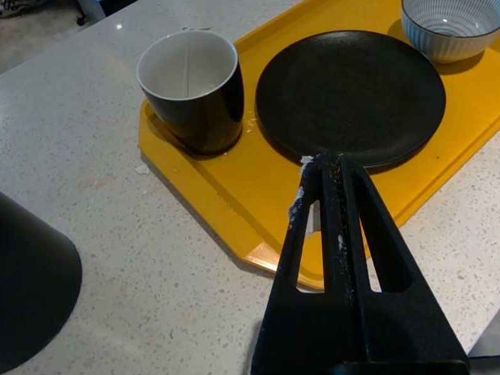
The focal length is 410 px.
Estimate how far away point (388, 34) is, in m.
0.52
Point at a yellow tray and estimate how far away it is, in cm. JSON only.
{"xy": [236, 186], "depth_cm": 40.2}
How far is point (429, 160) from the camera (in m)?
0.41
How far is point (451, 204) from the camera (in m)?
0.38
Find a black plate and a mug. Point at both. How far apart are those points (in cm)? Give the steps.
Black plate: at (349, 86), depth: about 45.9 cm
Mug: at (188, 66), depth: about 39.7 cm
Offset across the image: about 16.5 cm
Depth offset = 45.9 - 39.7 = 6.2 cm
Total distance = sqrt(offset across the image^2 + depth offset^2) = sqrt(16.5^2 + 6.2^2) = 17.6 cm
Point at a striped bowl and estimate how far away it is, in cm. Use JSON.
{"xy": [455, 8], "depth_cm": 49.3}
